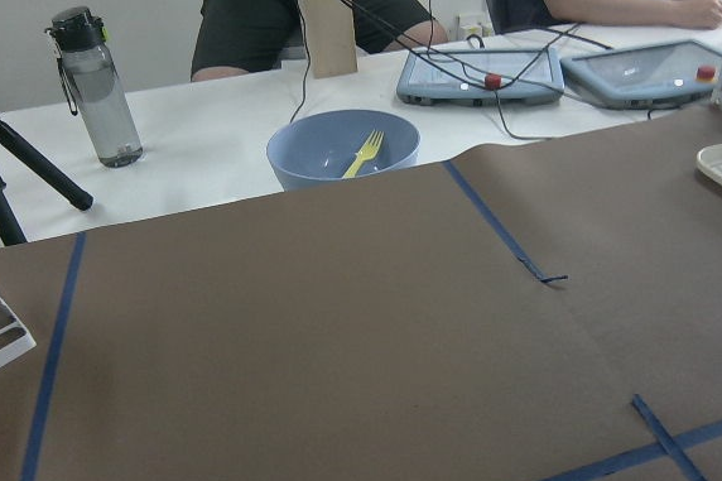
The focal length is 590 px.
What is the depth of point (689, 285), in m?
0.488
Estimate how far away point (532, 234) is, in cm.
55.6
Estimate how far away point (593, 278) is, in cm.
50.2
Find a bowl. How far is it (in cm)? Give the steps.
Location: (309, 153)
Edges: (267, 158), (416, 130)
Size in pixels = √((416 - 267)² + (158 - 130)²) = 152 px
Real size ≈ 19.4 cm
Depth = focal length × real size / size in pixels = 590 × 19.4 / 152 = 75.3 cm
